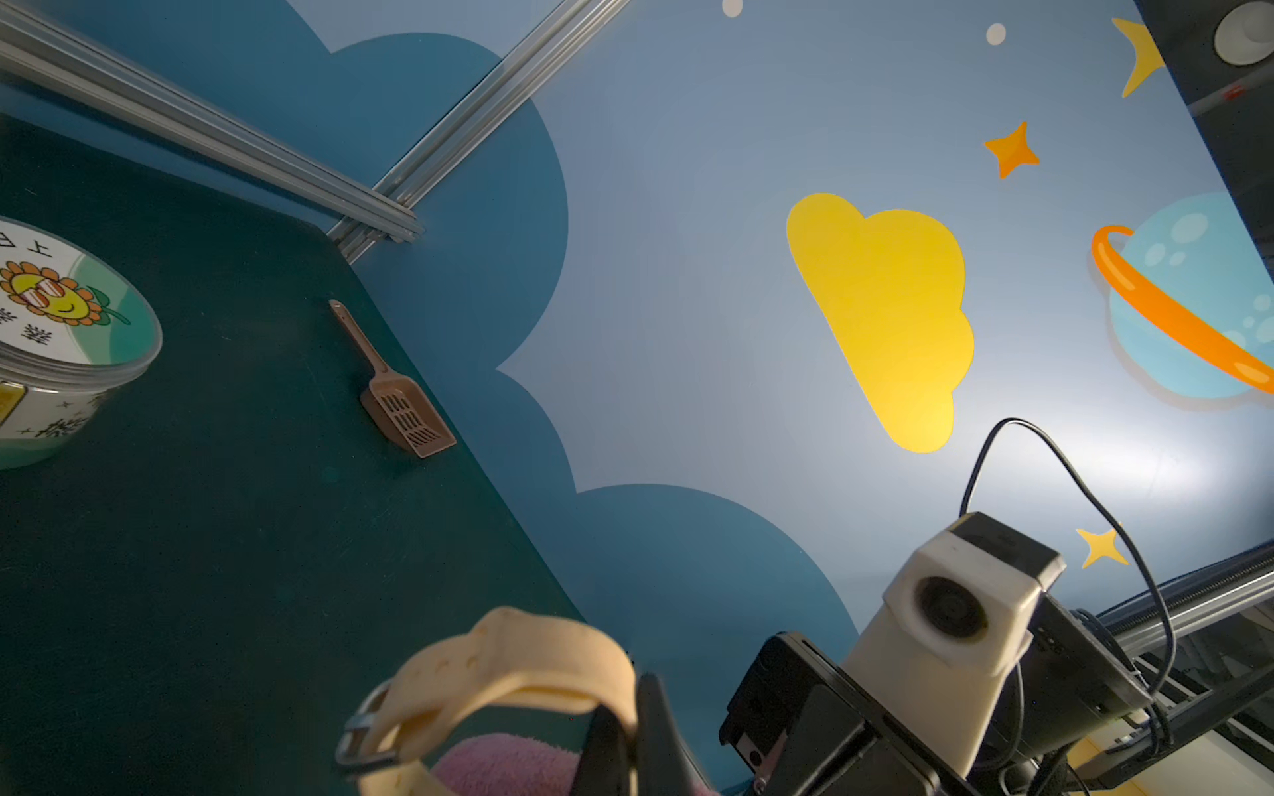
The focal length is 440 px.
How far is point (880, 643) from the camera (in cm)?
17.7
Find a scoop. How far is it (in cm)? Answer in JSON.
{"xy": [404, 406], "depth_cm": 50.0}
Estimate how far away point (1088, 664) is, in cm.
19.5
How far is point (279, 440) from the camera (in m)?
0.370
